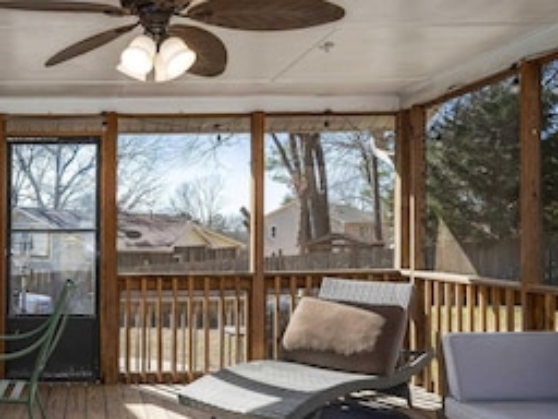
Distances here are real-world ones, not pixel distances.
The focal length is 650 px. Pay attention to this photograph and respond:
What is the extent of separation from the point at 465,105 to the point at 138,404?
10.8ft

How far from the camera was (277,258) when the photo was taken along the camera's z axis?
5.89 metres

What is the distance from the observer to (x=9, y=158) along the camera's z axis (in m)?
5.15

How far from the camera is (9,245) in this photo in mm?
5103

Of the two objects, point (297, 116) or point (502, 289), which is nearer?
point (502, 289)

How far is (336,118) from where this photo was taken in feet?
19.2

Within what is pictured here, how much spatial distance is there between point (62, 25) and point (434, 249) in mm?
3524

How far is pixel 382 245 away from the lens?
6154 millimetres

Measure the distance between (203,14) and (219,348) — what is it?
138 inches

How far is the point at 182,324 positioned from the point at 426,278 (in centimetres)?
202

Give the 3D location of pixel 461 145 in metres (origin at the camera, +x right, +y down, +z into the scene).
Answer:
(1.31, -0.48, 5.41)

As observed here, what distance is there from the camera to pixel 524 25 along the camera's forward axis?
170 inches

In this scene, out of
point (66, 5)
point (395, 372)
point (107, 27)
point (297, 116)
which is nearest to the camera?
point (66, 5)

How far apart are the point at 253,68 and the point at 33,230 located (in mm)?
2213

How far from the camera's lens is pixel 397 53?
4685 millimetres

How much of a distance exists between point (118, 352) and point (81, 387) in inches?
17.0

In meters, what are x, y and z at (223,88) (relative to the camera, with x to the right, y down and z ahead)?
(-0.48, -0.97, 5.31)

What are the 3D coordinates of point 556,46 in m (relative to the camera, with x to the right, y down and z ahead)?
(1.58, -0.95, 4.38)

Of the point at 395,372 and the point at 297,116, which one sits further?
the point at 297,116

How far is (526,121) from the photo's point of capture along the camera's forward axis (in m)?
4.64

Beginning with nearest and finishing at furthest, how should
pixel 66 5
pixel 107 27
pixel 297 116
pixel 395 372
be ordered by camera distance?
pixel 66 5 → pixel 107 27 → pixel 395 372 → pixel 297 116

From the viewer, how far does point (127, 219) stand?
18.0ft

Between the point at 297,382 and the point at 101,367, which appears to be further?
the point at 101,367
